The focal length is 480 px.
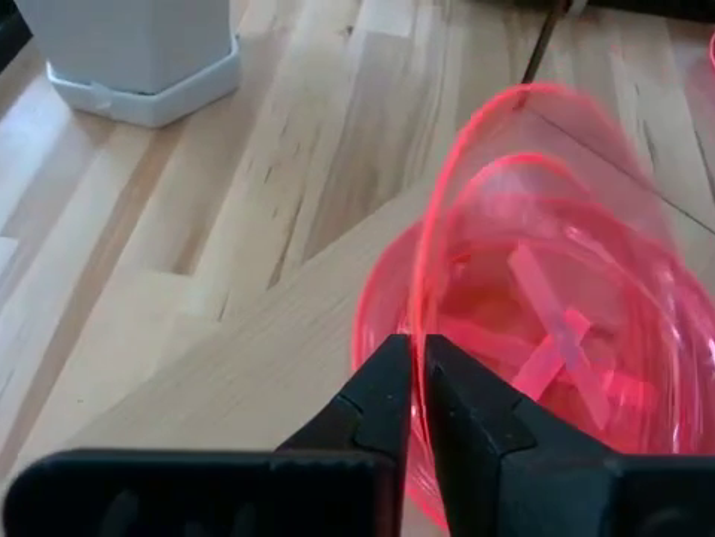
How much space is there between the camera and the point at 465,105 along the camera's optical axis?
0.349m

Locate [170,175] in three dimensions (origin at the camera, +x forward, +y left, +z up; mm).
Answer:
(306, 116, 58)

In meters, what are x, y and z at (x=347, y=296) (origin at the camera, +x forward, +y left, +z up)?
(0.218, 0.004, -0.012)

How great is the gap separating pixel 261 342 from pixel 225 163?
0.151 metres

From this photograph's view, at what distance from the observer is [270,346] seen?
0.204m

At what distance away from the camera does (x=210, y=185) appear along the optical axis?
30.2 cm

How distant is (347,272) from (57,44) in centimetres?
22.0

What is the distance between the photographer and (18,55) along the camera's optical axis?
356mm

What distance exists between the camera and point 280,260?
27.6 cm

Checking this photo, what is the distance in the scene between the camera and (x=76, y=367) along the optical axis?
0.789ft

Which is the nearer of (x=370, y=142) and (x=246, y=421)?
(x=246, y=421)

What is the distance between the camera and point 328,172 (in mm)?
311

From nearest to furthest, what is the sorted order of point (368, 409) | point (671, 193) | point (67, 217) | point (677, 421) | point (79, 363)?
point (368, 409), point (677, 421), point (79, 363), point (67, 217), point (671, 193)

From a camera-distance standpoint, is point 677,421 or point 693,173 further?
point 693,173

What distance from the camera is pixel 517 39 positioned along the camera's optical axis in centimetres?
39.2

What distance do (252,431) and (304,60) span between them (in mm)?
285

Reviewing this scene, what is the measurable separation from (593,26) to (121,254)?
1.357 feet
